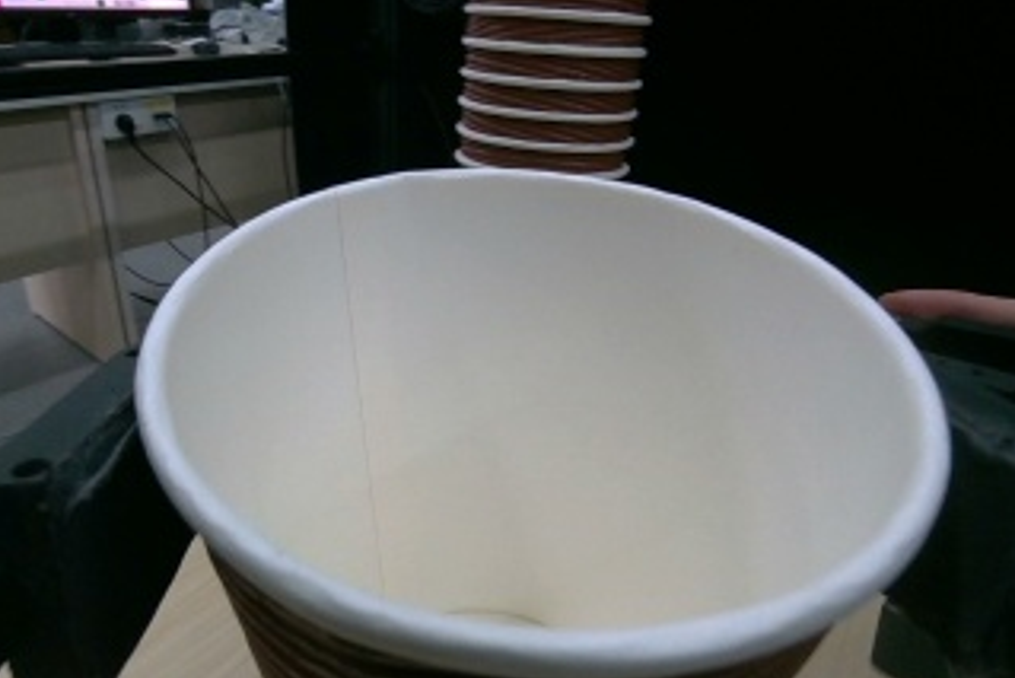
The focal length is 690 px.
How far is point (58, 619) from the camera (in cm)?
6.4
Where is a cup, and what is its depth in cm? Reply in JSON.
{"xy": [542, 405], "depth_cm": 13.9}
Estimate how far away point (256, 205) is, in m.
1.863
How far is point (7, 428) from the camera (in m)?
1.525
